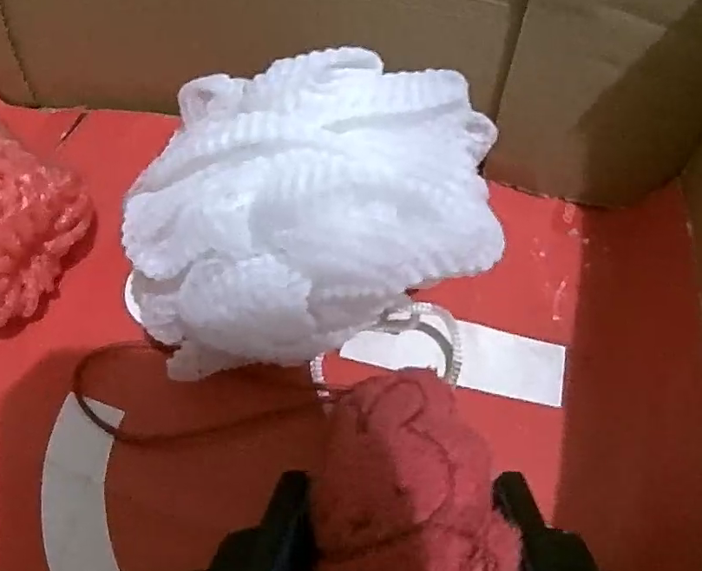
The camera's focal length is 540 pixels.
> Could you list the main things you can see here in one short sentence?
I can see a ruffled white bundle, a fuzzy red item between black gripper fingers, and part of a textured reddish item at the left.
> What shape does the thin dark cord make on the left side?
A long, rounded loop.
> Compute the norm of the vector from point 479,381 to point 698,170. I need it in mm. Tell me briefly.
Looks like 101 mm.
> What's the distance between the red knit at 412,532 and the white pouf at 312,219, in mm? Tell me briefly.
Straight line: 58 mm.
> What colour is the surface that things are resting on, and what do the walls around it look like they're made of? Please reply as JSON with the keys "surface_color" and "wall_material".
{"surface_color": "red", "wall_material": "cardboard"}
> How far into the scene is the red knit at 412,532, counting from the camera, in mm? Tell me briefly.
Close to 82 mm.
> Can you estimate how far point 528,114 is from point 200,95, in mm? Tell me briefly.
It's about 102 mm.
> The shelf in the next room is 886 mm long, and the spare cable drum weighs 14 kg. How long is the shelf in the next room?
The shelf in the next room is 886 mm long.
